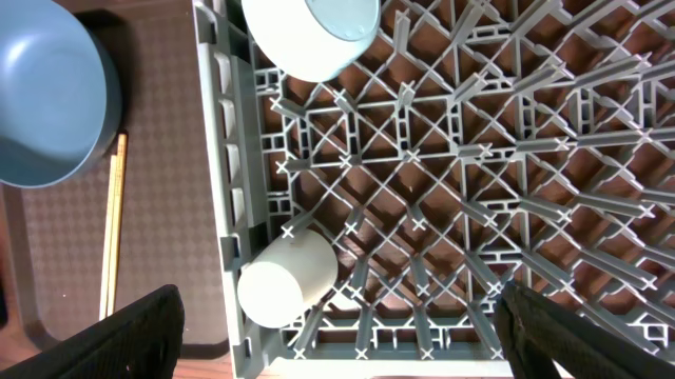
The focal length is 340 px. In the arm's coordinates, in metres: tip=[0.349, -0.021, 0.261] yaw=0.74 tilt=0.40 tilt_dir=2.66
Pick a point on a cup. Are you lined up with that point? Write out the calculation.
Cup: pixel (287, 279)
Where the gripper would land: (373, 208)
Offset right in the image ≈ -0.065 m
Offset up in the image ≈ -0.049 m
Image right, in the arm's axes = (cos(yaw), sin(yaw)) = (cos(0.74), sin(0.74)) = (0.738, 0.674)
Image up, in the arm's axes = (-sin(yaw), cos(yaw)) = (-0.674, 0.738)
Move = offset right × image right + offset up × image up = -0.065 × (0.738, 0.674) + (-0.049) × (-0.674, 0.738) = (-0.015, -0.080) m
New position = tip + move = (0.349, -0.021) + (-0.015, -0.080) = (0.334, -0.101) m
Distance to move = √((-0.015)² + (-0.080)²) = 0.081 m
Lined up (within 0.02 m)? 0.081 ≥ 0.02, so no
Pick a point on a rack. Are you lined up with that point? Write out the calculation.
Rack: pixel (443, 190)
Where the gripper would land: (373, 208)
Offset right in the image ≈ 0.070 m
Offset up in the image ≈ 0.020 m
Image right, in the arm's axes = (cos(yaw), sin(yaw)) = (cos(0.74), sin(0.74)) = (0.738, 0.674)
Image up, in the arm's axes = (-sin(yaw), cos(yaw)) = (-0.674, 0.738)
Move = offset right × image right + offset up × image up = 0.070 × (0.738, 0.674) + 0.020 × (-0.674, 0.738) = (0.038, 0.062) m
New position = tip + move = (0.349, -0.021) + (0.038, 0.062) = (0.387, 0.041) m
Distance to move = √(0.038² + 0.062²) = 0.073 m
Lined up (within 0.02 m)? 0.073 ≥ 0.02, so no
